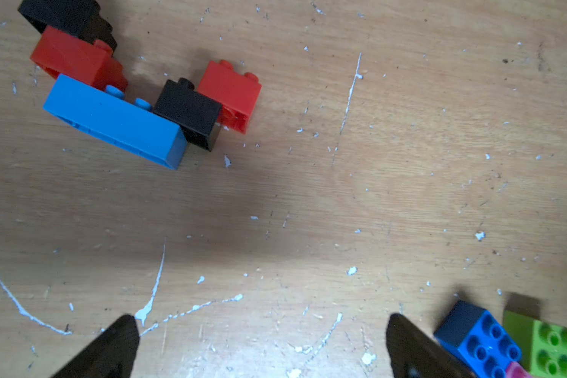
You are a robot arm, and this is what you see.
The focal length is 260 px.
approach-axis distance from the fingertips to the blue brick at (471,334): 3.8 cm.
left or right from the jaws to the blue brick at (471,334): Right.
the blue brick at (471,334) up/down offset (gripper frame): 6.2 cm down.
